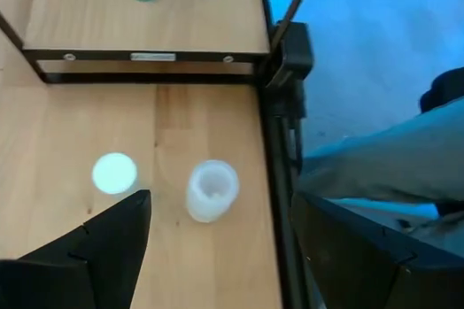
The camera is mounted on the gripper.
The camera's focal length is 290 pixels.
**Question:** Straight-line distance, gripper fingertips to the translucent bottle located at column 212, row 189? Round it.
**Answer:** Approximately 7 cm.

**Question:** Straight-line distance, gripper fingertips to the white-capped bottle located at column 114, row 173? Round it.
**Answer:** Approximately 9 cm.

